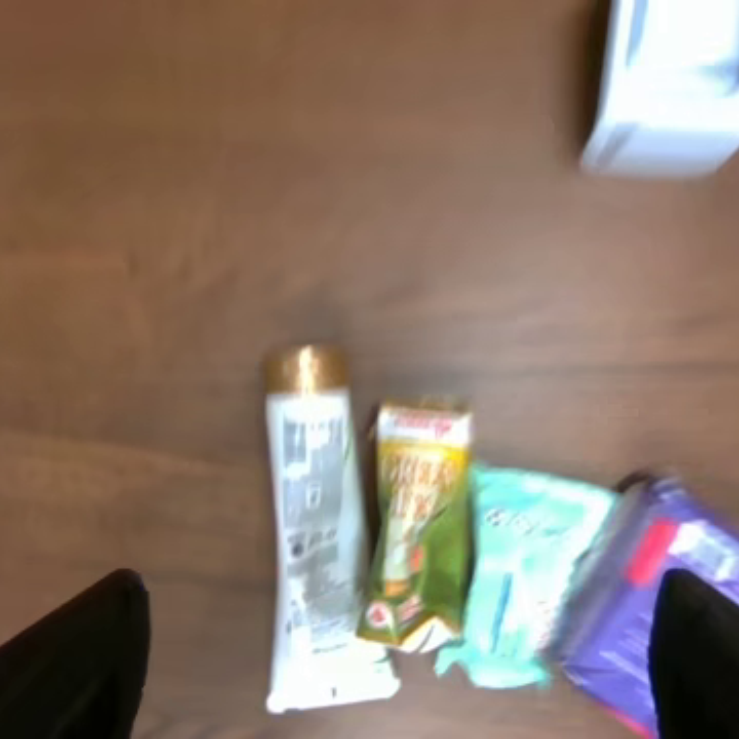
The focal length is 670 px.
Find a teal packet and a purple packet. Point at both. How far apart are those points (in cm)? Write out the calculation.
Teal packet: pixel (538, 512), depth ~ 38.7 cm
Purple packet: pixel (670, 534), depth ~ 35.7 cm
Gap across the image ~ 6.5 cm
Depth gap = 38.7 - 35.7 = 3.0 cm
Straight-line distance = sqrt(gap across the image**2 + depth gap**2) = sqrt(6.5**2 + 3.0**2) = 7.2 cm
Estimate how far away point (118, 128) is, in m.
0.433
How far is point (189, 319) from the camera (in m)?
0.425
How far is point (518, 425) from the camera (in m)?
0.416
